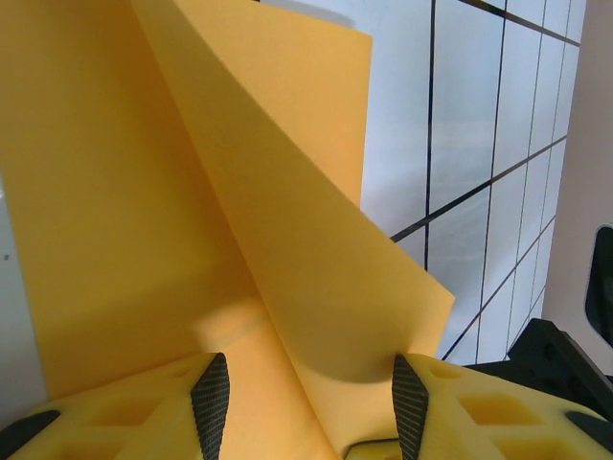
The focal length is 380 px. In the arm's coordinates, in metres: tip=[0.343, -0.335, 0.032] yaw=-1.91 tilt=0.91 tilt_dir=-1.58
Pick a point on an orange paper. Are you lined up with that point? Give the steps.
Orange paper: pixel (192, 192)
Spot straight below the gripper: (251, 343)
Error right in the picture ≈ -0.017 m
Error up in the picture ≈ 0.045 m
Picture right, in the arm's axes = (cos(yaw), sin(yaw)) = (cos(-1.91), sin(-1.91)) = (-0.333, -0.943)
Picture up, in the arm's axes = (-sin(yaw), cos(yaw)) = (0.943, -0.333)
Move = error right × picture right + error up × picture up = -0.017 × (-0.333, -0.943) + 0.045 × (0.943, -0.333) = (0.048, 0.001) m
Target = tip + move = (0.343, -0.335) + (0.048, 0.001) = (0.391, -0.334) m
Length of the move = √(0.048² + 0.001²) = 0.048 m
Lined up (within 0.02 m)? 0.048 ≥ 0.02, so no
